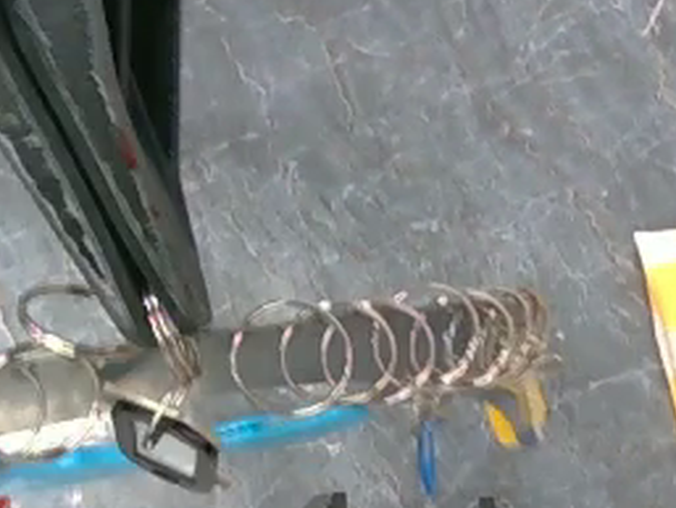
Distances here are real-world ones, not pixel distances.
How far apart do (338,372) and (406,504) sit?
19.2cm

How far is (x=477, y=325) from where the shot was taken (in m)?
0.197

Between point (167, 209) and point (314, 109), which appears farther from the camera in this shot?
point (314, 109)

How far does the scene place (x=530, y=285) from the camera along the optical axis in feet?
1.294

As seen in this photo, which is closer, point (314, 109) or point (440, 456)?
point (440, 456)

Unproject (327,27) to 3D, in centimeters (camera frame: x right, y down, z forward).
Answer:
(-0.3, -9.1, 43.5)

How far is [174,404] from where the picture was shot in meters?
0.180

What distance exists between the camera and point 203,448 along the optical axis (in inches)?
7.26

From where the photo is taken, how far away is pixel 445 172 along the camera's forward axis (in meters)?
0.412

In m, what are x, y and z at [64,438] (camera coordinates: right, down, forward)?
(-0.047, 0.032, 0.178)

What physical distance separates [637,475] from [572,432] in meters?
0.029

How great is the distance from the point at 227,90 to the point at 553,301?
0.154 meters

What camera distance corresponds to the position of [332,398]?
0.610ft

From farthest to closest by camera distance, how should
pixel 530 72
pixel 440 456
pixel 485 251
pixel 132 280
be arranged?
pixel 530 72
pixel 485 251
pixel 440 456
pixel 132 280

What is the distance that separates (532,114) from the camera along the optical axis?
1.383 ft

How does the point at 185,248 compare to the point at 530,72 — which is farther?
the point at 530,72

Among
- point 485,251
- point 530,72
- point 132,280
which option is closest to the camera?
point 132,280

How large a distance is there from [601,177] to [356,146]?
98mm

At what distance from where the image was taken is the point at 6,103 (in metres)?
0.153

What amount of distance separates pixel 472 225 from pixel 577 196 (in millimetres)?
45

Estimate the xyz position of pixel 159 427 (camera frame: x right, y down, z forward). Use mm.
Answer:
(-31, 31, 181)

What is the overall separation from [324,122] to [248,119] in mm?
30

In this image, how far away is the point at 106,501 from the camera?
0.365 metres
